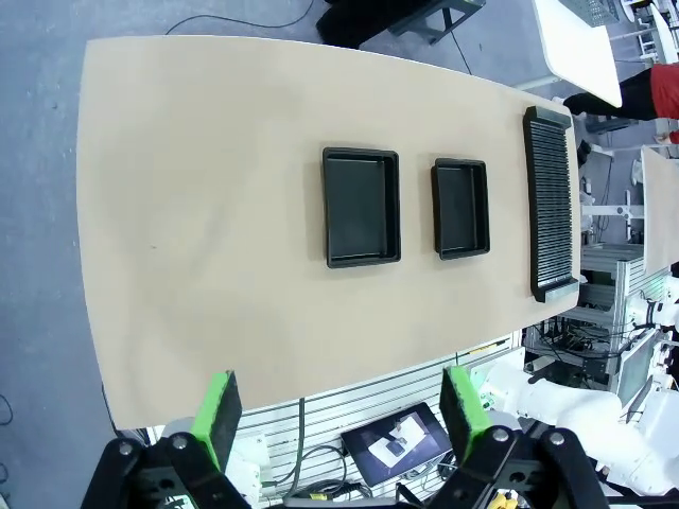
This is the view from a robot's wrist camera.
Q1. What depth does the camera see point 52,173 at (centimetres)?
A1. Approximately 106.3 centimetres.

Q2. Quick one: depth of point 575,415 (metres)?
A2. 0.735 metres.

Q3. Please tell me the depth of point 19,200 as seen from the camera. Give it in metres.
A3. I'd say 1.010 metres.

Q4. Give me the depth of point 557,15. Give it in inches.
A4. 36.3 inches.

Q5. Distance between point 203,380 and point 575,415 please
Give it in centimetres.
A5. 81.7 centimetres or so.

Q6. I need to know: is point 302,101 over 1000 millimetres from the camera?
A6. no

